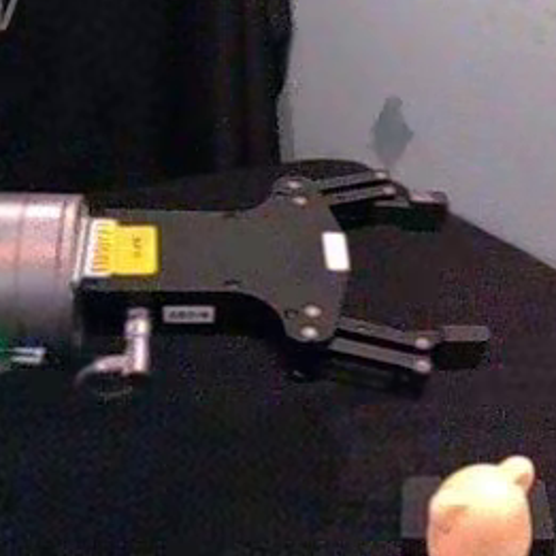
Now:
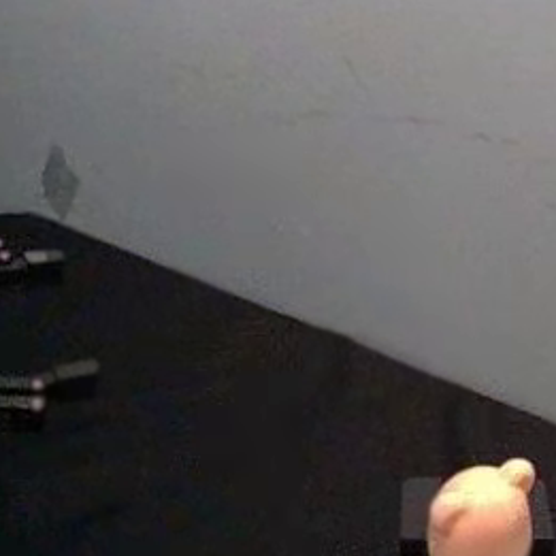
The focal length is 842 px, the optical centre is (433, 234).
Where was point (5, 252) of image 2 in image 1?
[389, 186]
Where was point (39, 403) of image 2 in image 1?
[423, 365]
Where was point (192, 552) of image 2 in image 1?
out of view
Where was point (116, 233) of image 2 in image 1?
[442, 193]
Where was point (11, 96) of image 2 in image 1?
[357, 43]
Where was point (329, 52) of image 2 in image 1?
out of view
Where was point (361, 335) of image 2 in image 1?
out of view
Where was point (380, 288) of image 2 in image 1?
out of view
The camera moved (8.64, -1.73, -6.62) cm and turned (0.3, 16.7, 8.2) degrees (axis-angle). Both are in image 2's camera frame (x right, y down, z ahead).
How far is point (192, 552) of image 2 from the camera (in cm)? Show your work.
Same point in image 1: out of view, so can't triangulate
Estimated depth ≈ 43.2 cm
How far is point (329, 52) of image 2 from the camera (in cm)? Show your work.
Same point in image 1: out of view, so can't triangulate
Estimated depth ≈ 57.1 cm
